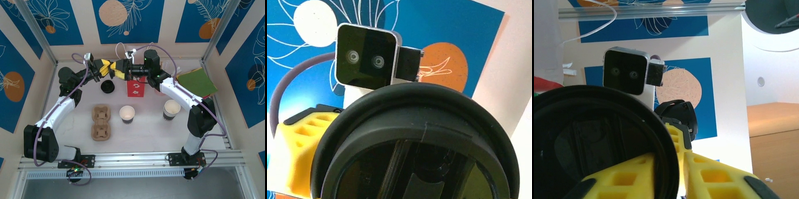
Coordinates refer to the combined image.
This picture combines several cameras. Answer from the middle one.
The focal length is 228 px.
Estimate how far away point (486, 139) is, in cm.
9.2
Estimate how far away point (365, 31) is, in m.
0.150
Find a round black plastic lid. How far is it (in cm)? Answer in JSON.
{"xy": [420, 194], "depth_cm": 8.3}
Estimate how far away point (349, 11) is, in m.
0.523
